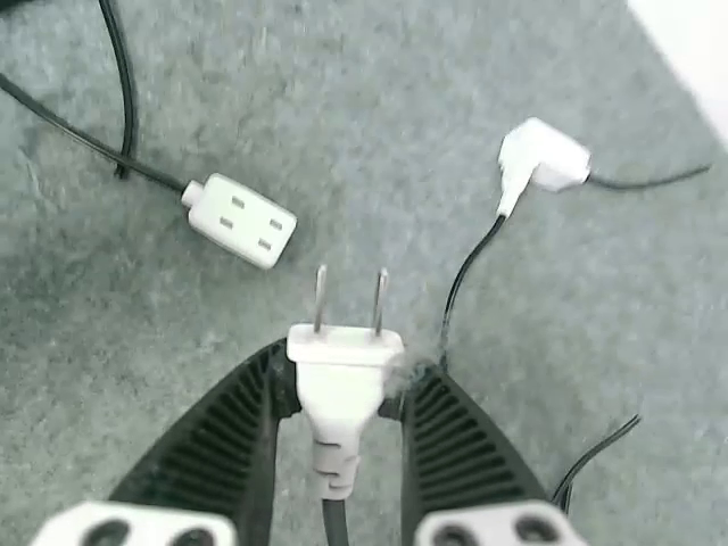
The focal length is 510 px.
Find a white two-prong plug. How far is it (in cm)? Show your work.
Position in the image: (345, 363)
Edge pixels: (297, 391), (391, 369)
Span in the image = sqrt((391 - 297)^2 + (391 - 369)^2) = 97 px
True span ≈ 2.0 cm
Depth = focal length * true span / span in the image = 510 * 2.0 / 97 = 10.5 cm
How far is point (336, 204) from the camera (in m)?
0.30
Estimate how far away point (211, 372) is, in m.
0.27
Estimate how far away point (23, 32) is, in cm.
25.7
